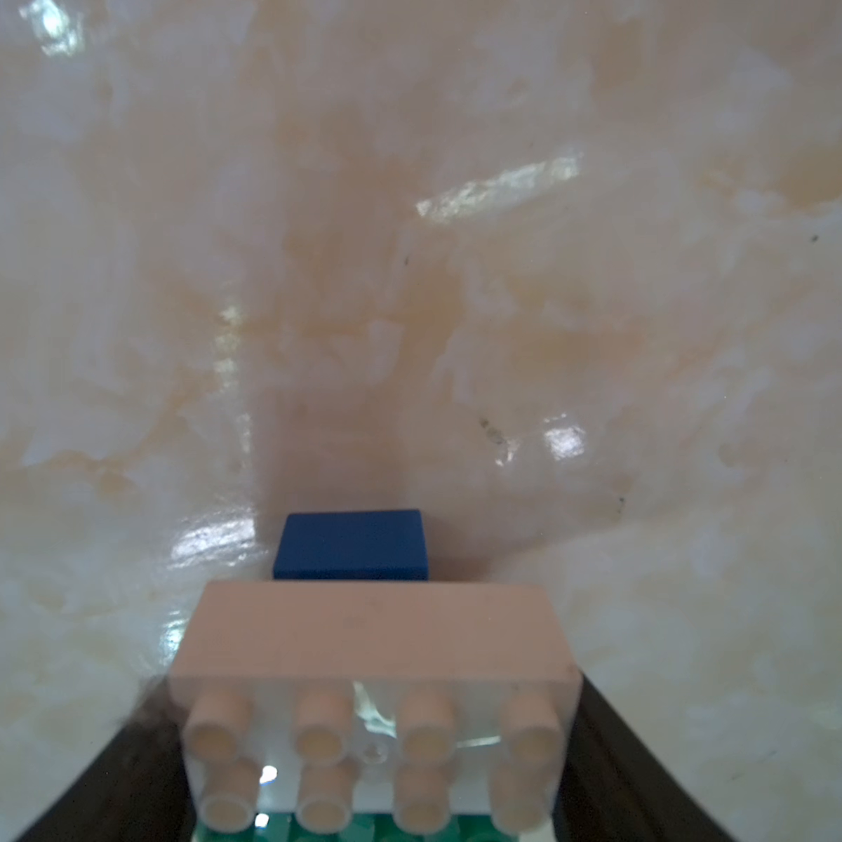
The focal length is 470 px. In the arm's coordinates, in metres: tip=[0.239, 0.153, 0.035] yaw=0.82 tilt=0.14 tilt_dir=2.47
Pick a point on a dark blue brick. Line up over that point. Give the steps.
Dark blue brick: at (351, 545)
Going straight down, the gripper lands at: (365, 683)
Error right in the picture ≈ -0.003 m
Error up in the picture ≈ 0.021 m
Picture right, in the arm's axes = (cos(yaw), sin(yaw)) = (cos(0.82), sin(0.82)) = (0.682, 0.731)
Picture up, in the arm's axes = (-sin(yaw), cos(yaw)) = (-0.731, 0.682)
Move = error right * picture right + error up * picture up = -0.003 * (0.682, 0.731) + 0.021 * (-0.731, 0.682) = (-0.017, 0.012) m
Goal = tip + move = (0.239, 0.153) + (-0.017, 0.012) = (0.222, 0.165) m
Length of the move = sqrt((-0.017)^2 + 0.012^2) = 0.021 m
Already lined up (within 0.02 m)? 0.021 >= 0.02, so no
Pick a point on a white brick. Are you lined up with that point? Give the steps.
White brick: at (377, 669)
Going straight down, the gripper lands at: (365, 683)
Error right in the picture ≈ 0.002 m
Error up in the picture ≈ 0.023 m
Picture right, in the arm's axes = (cos(yaw), sin(yaw)) = (cos(0.82), sin(0.82)) = (0.682, 0.731)
Picture up, in the arm's axes = (-sin(yaw), cos(yaw)) = (-0.731, 0.682)
Move = error right * picture right + error up * picture up = 0.002 * (0.682, 0.731) + 0.023 * (-0.731, 0.682) = (-0.015, 0.017) m
Goal = tip + move = (0.239, 0.153) + (-0.015, 0.017) = (0.224, 0.170) m
Length of the move = sqrt((-0.015)^2 + 0.017^2) = 0.023 m
Lined up (within 0.02 m)? 0.023 >= 0.02, so no
